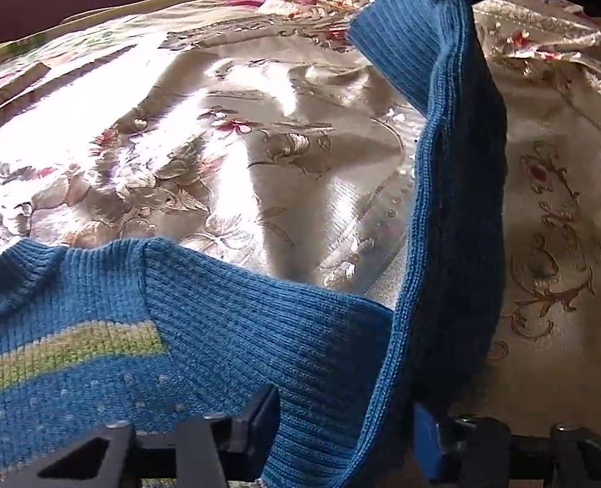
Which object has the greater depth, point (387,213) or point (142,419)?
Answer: point (387,213)
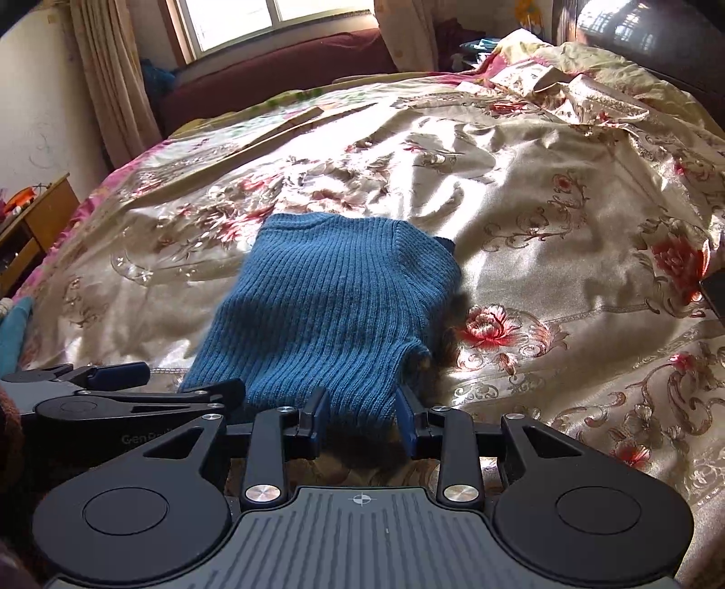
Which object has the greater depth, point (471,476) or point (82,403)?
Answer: point (82,403)
